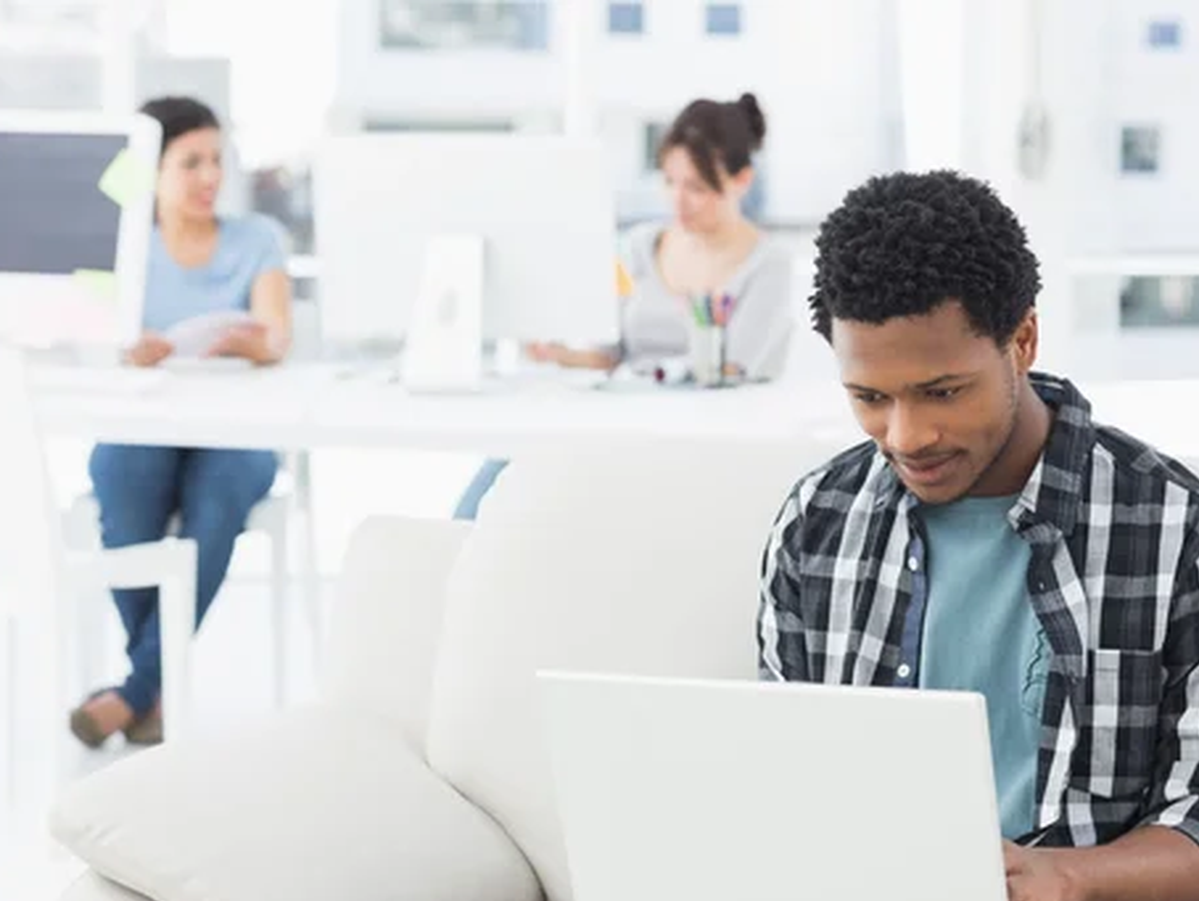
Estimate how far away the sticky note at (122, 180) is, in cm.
421.1
